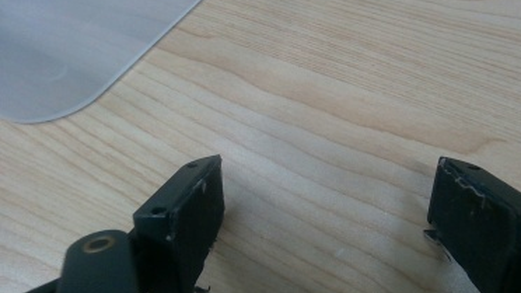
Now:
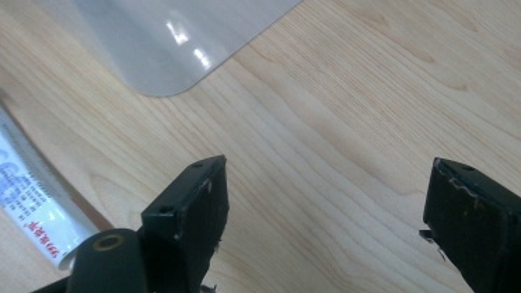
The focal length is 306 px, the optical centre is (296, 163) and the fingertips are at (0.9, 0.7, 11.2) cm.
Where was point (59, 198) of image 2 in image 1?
out of view
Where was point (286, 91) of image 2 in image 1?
[239, 65]
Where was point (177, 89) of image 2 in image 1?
[79, 103]
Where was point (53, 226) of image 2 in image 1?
out of view
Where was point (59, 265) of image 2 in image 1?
out of view
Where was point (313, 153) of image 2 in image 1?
[301, 132]
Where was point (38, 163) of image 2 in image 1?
out of view
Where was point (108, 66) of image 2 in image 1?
out of view
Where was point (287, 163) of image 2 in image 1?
[262, 156]
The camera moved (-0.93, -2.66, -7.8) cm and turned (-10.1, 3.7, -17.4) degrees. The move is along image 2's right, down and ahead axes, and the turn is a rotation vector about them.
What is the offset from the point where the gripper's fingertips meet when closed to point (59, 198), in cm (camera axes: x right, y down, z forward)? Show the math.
Match in image 1: out of view, so can't triangulate
Estimated depth ≈ 14.7 cm
Right of the camera ≈ -11.6 cm
Down from the camera ≈ 1.7 cm
From the fingertips = (right, down, depth) − fingertips = (-11.6, 1.7, 14.7) − (0.9, 0.7, 11.2) = (-12.5, 1.0, 3.5) cm
Is that point where the fingertips would close? no
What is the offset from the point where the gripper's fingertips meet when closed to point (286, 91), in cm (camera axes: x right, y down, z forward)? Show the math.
Match in image 1: (239, 65)
Lens distortion: small
Corrected for the turn = (239, 65) rotated by (10.1, -3.7, 17.4) degrees = (257, -17)
Shift in y = -17 − 91 = -108 px
Pixels from centre = -17 − 163 = -180 px
Depth = (focal length × move down − pixels from centre × move ahead) ÷ shift = (306 × (-2.66) − (-180) × (-7.8)) ÷ (-108) = (-813.96 − 1404) ÷ (-108) = -2217.96 ÷ (-108) = 20.5 cm
Right of the camera = (x − centre x) × depth ÷ focal length = (286 − 296) × 20.5 ÷ 306 = -0.7 cm
Down from the camera = (y − centre y) × depth ÷ focal length = (91 − 163) × 20.5 ÷ 306 = -4.8 cm
From the fingertips = (right, down, depth) − fingertips = (-0.7, -4.8, 20.5) − (0.9, 0.7, 11.2) = (-1.6, -5.5, 9.3) cm
Is that point where the fingertips would close? no
